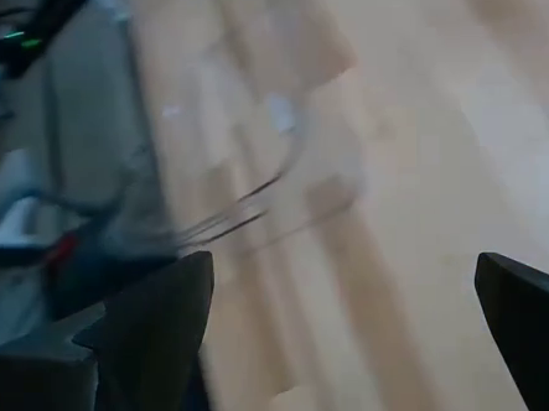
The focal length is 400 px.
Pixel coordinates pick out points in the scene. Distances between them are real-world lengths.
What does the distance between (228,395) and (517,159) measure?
27.9 cm

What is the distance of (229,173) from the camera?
382 mm

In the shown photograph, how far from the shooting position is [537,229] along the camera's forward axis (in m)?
0.22

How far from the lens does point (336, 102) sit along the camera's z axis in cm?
32.6

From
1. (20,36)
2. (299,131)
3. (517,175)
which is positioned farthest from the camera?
(20,36)

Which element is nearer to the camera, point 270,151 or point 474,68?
point 474,68

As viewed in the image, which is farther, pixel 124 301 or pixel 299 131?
pixel 299 131

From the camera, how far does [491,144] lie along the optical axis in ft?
0.81

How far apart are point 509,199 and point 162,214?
1.034 ft

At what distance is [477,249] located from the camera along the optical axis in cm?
24.1

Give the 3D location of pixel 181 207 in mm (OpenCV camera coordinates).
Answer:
(-91, 2, 412)

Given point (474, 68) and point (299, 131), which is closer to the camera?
point (474, 68)

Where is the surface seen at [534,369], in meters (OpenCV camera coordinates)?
(0.054, 0.034, 0.079)

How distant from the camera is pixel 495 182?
0.24 m

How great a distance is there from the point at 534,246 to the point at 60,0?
737 millimetres

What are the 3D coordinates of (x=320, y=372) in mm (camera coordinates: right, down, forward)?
(34, 120, 289)

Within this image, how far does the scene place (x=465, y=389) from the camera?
0.23 m

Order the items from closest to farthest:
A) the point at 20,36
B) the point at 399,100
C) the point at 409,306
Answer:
the point at 409,306 < the point at 399,100 < the point at 20,36

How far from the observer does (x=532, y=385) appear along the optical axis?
0.264ft

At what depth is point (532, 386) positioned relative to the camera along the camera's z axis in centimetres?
8.0

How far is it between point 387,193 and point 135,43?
0.41m

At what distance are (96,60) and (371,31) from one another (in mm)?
437

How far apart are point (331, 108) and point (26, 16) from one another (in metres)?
0.64
